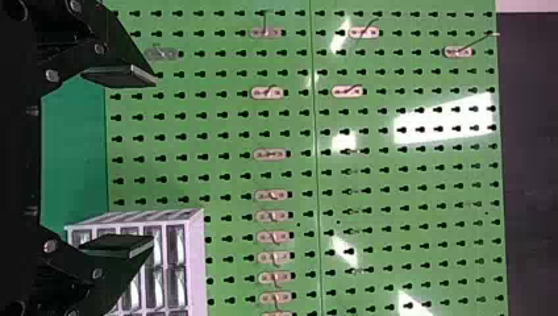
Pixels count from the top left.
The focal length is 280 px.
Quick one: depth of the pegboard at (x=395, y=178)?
~0.622 metres
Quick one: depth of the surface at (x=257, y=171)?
~0.599 metres
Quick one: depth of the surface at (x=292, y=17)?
~0.611 metres
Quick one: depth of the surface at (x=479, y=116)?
~0.638 metres
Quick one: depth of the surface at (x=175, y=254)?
~0.503 metres
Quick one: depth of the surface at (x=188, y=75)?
~0.594 metres
